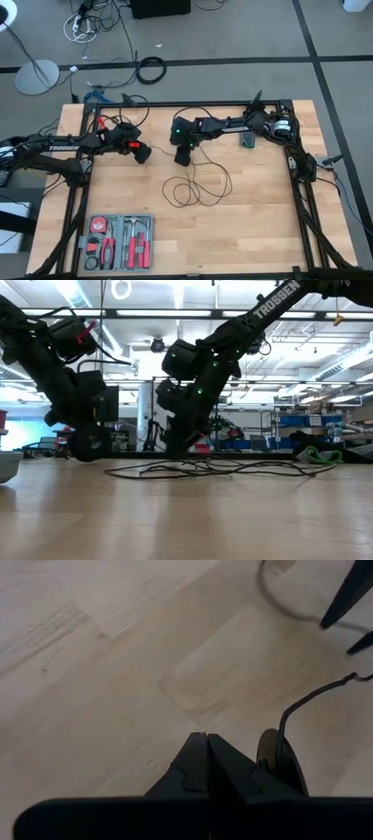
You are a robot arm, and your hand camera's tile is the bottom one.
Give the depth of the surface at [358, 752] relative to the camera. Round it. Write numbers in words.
Seven inches.

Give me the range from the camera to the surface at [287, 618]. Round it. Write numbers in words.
Eight inches.

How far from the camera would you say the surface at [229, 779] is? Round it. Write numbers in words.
Three inches.

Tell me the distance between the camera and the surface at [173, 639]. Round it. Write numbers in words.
Seven inches.

